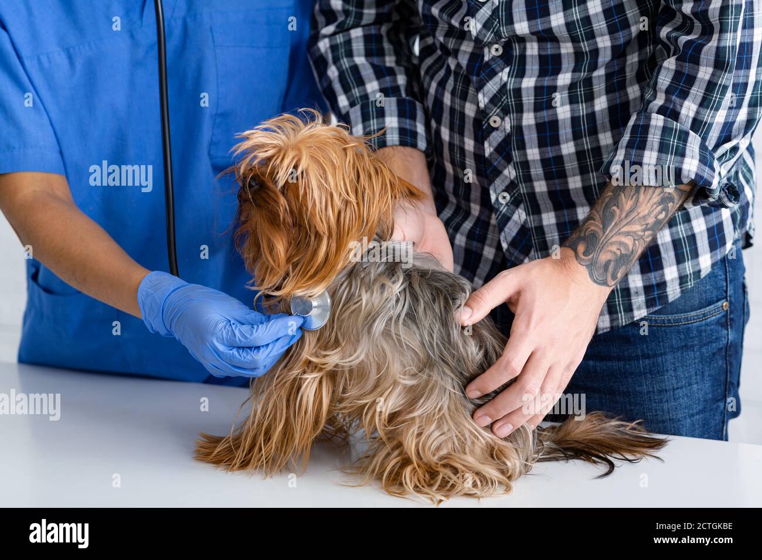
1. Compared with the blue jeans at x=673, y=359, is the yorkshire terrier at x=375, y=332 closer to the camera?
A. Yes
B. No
A
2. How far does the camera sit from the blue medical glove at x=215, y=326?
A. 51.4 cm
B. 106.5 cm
B
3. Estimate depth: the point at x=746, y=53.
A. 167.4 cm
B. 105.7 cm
B
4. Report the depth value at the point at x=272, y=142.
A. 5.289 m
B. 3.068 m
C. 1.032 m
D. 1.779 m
C
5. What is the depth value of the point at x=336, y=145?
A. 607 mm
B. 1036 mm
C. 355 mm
B
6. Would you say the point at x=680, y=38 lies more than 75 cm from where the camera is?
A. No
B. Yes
B
